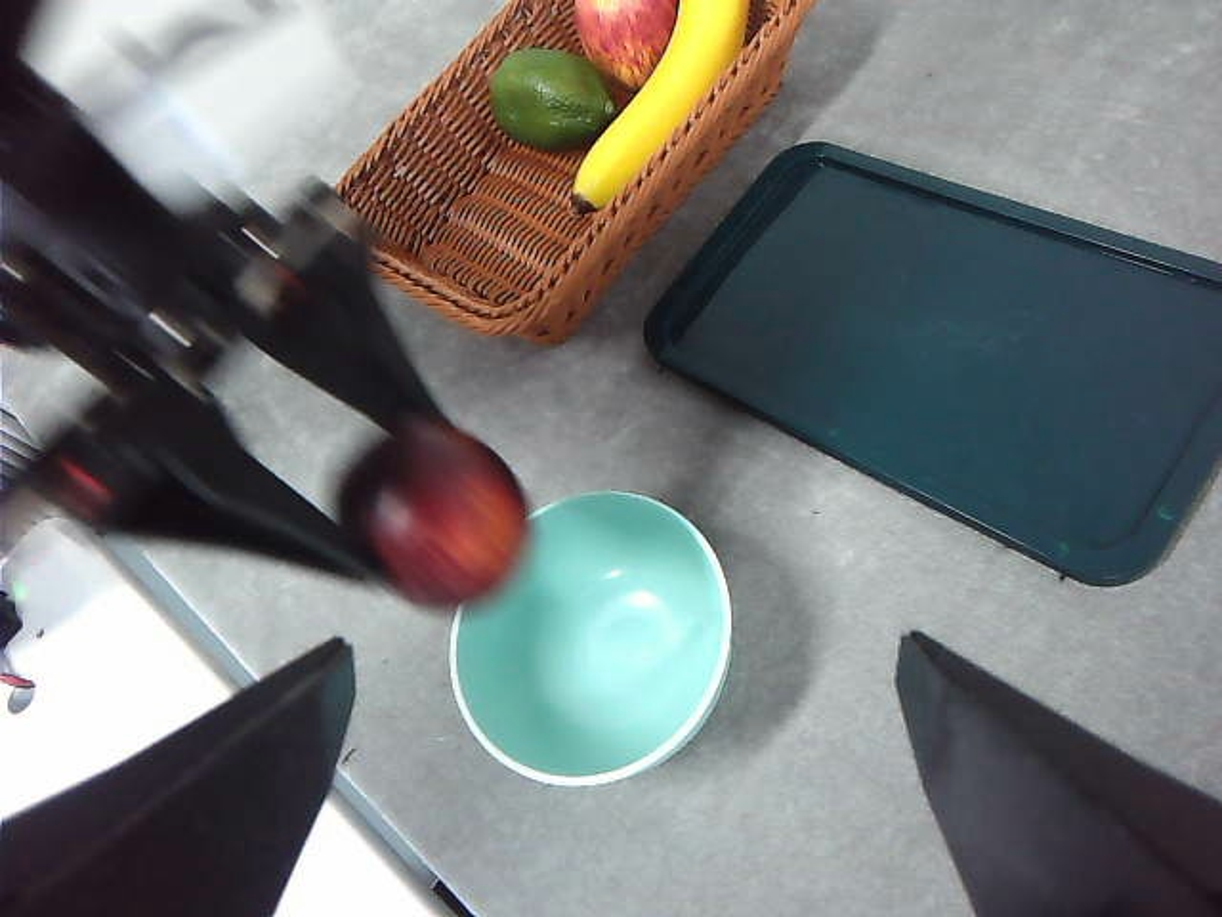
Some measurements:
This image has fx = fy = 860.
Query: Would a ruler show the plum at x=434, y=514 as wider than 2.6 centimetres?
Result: yes
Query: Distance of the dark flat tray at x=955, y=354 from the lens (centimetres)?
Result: 40.8 centimetres
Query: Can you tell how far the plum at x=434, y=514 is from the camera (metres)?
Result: 0.229 metres
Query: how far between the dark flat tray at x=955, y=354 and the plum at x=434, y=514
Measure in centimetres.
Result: 28.1 centimetres
